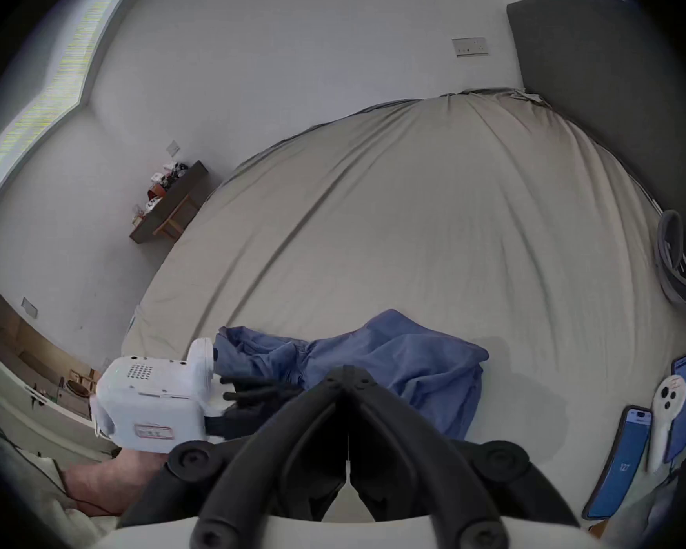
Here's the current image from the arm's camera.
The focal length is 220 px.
Query: Which sits in front relative to the camera, the spot at (282, 249) or the spot at (209, 205)? Reply in plain English.
Result: The spot at (282, 249) is in front.
Query: Based on this photo, what's the distance between the spot at (241, 161) and the spot at (282, 249)? Reply in plain English.
Result: Around 137.8 cm.
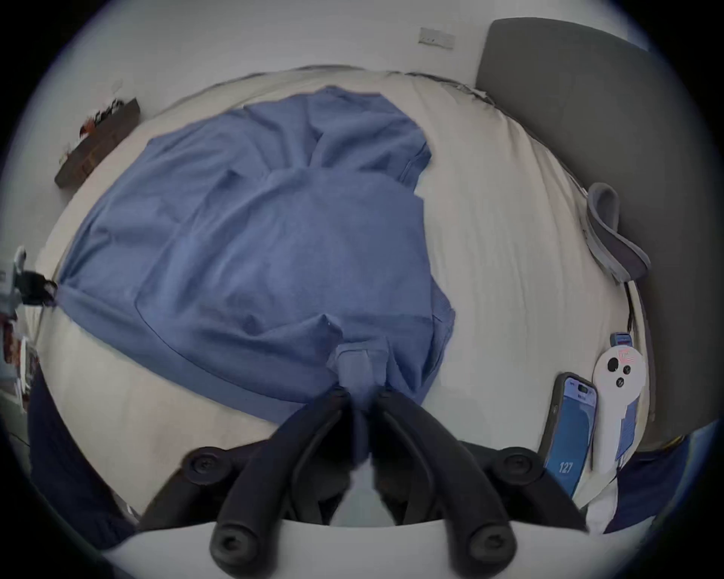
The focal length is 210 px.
Query: Which sits in front relative to the camera, the spot at (519, 141) or the spot at (453, 136)? Reply in plain English.
Result: The spot at (453, 136) is in front.
Query: Based on this photo, what's the distance between the spot at (453, 136) and the spot at (423, 122)? Reply in plain English.
Result: Around 5.6 cm.
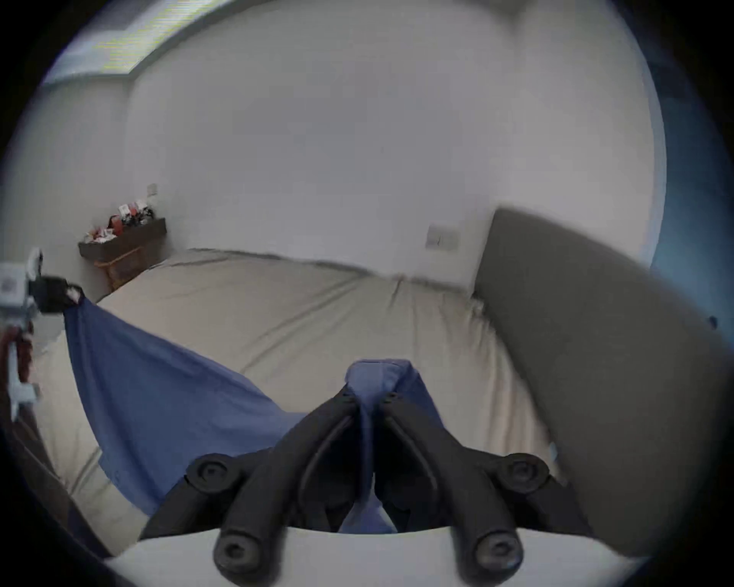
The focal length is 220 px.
Query: Which sits in front relative to the camera, the spot at (382, 305) or the spot at (388, 268)? Reply in plain English.
Result: The spot at (382, 305) is in front.
Query: Based on this photo, what's the distance between the spot at (358, 264) and the spot at (457, 234)? Reply in plain English.
Result: Around 57.4 cm.
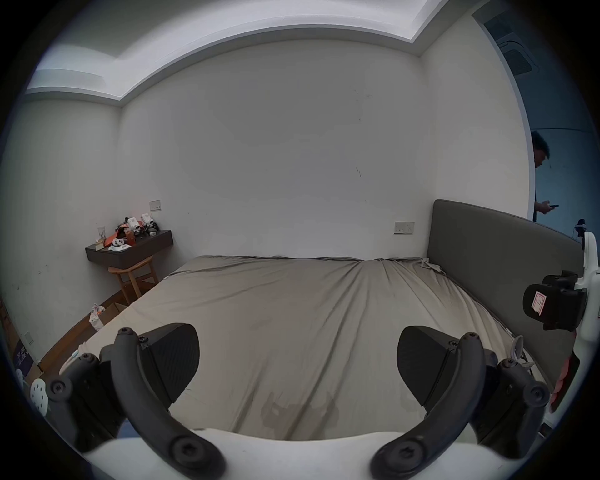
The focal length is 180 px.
Query: Which sits in front relative to the camera, the spot at (347, 134) or the spot at (227, 336)? Reply in plain English.
Result: The spot at (227, 336) is in front.
Query: Based on this photo, what's the distance between the spot at (237, 329) and the spot at (227, 336)? Reply in plain English.
Result: Around 5.1 cm.
